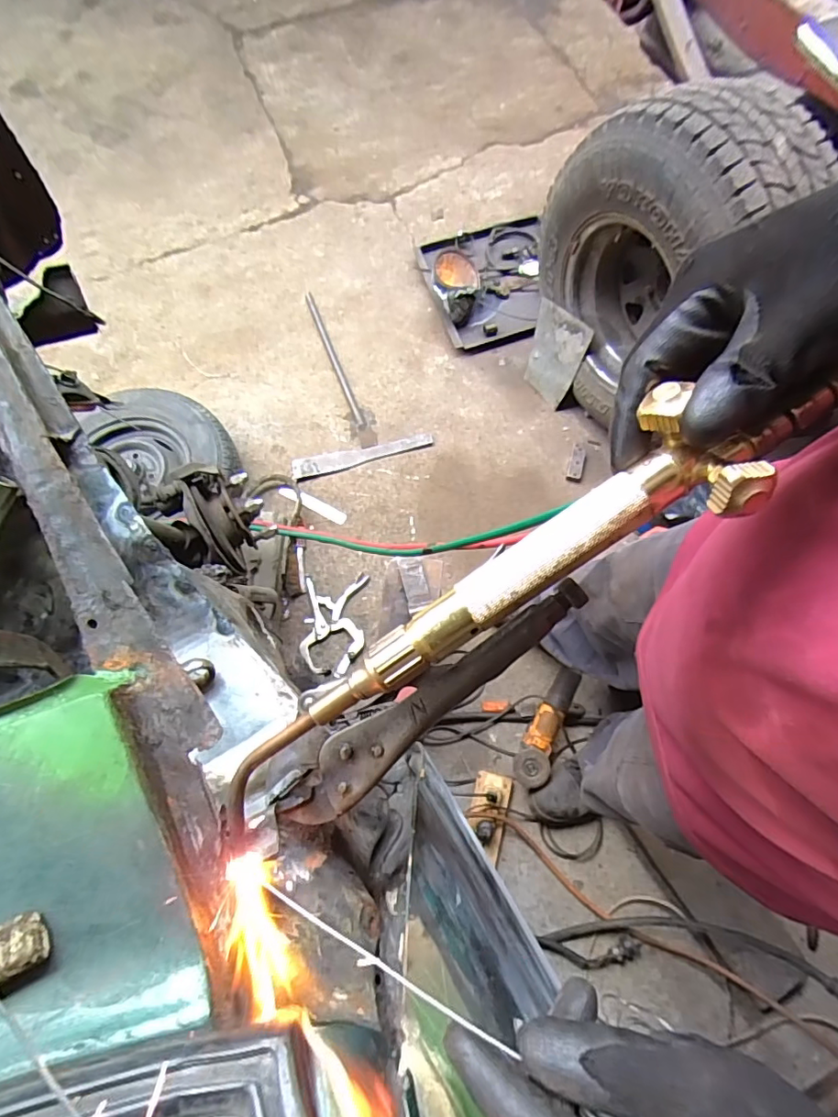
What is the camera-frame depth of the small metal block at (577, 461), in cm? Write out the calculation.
Opposite edges: (581, 443), (572, 482)
Physical size across the view ≈ 11.6 cm
Size in the image = sqrt((581 - 572)^2 + (482 - 443)^2) = 40 px
Focal length ≈ 530 px
Distance = focal length * physical size / size in the image = 530 * 11.6 / 40 = 153.7 cm
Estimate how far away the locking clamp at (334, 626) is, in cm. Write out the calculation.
Opposite edges: (368, 575), (313, 673)
Physical size across the view ≈ 29.3 cm
Size in the image = sqrt((368 - 313)^2 + (673 - 575)^2) = 112 px
Distance = focal length * physical size / size in the image = 530 * 29.3 / 112 = 138.7 cm
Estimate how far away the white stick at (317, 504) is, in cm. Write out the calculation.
Opposite edges: (281, 487), (346, 522)
Physical size across the view ≈ 20.6 cm
Size in the image = sqrt((346 - 281)^2 + (522 - 487)^2) = 74 px
Distance = focal length * physical size / size in the image = 530 * 20.6 / 74 = 147.5 cm
